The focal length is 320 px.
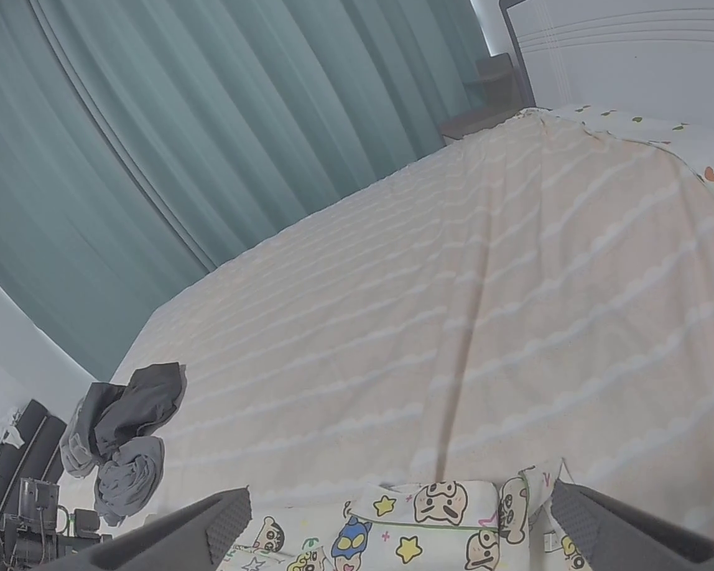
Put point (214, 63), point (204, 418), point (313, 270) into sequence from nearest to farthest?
point (204, 418), point (313, 270), point (214, 63)

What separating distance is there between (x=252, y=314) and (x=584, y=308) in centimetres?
74.2

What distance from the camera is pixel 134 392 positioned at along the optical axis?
0.669 meters

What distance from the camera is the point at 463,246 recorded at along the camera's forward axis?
54.8 cm

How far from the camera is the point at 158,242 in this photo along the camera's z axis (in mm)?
1695

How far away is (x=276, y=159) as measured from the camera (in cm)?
151.5

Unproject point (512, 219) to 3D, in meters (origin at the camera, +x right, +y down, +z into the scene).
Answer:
(0.259, -0.117, 0.505)

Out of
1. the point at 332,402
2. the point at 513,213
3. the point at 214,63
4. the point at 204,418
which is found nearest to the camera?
the point at 332,402

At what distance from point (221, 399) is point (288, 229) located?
34.20 inches

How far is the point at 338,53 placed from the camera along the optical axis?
1274 millimetres

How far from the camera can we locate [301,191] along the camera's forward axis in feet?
5.244

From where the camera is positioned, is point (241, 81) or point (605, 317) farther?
point (241, 81)

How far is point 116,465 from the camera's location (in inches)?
21.03

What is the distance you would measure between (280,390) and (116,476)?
0.380 meters

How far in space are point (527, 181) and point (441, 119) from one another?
1170mm

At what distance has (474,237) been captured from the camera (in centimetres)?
51.1

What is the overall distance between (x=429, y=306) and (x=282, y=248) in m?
0.799

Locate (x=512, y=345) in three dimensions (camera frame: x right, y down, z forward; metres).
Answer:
(0.183, 0.068, 0.347)

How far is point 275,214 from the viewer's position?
1.659 m

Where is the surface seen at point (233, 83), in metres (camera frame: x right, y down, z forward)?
(-0.565, -0.914, 1.319)

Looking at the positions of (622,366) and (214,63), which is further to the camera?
(214,63)

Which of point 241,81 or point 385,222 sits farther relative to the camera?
point 241,81

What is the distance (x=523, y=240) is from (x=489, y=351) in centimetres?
20.6
